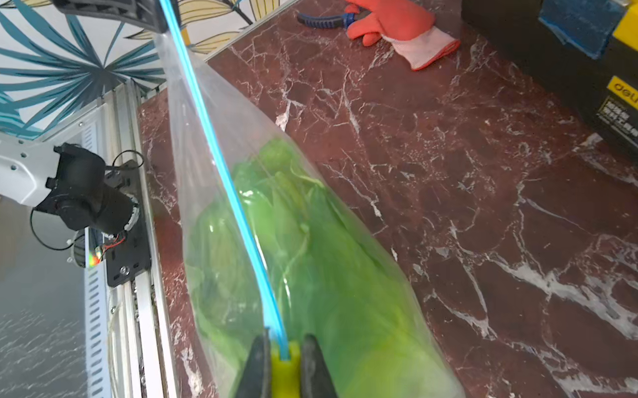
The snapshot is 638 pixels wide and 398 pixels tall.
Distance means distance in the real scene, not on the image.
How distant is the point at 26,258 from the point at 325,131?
1.847 ft

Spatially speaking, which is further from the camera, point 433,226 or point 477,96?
point 477,96

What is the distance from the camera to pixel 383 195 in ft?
1.404

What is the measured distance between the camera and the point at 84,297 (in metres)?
0.490

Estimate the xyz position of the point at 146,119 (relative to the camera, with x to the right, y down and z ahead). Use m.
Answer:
(-0.336, -0.145, 0.605)

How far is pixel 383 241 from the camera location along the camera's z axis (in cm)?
40.8

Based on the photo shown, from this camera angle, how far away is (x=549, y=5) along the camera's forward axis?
0.318 meters

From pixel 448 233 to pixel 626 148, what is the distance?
181 mm

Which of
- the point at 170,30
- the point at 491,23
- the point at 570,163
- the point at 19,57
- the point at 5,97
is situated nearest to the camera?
the point at 170,30

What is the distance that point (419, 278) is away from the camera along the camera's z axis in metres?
0.385

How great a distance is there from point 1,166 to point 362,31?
49.9 cm

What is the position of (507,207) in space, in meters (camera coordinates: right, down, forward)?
(0.199, 0.006, 0.387)

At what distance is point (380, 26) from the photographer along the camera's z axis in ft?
1.576

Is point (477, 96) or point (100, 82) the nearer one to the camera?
point (477, 96)

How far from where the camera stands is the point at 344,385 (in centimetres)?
14.3

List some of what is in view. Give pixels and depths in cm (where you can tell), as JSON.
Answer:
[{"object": "red glove", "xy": [386, 19], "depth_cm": 48.3}, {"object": "yellow slider", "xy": [287, 370], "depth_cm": 8.6}, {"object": "blue zip strip", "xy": [207, 128]}]

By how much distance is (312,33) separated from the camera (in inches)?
22.21

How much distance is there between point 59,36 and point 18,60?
0.089m
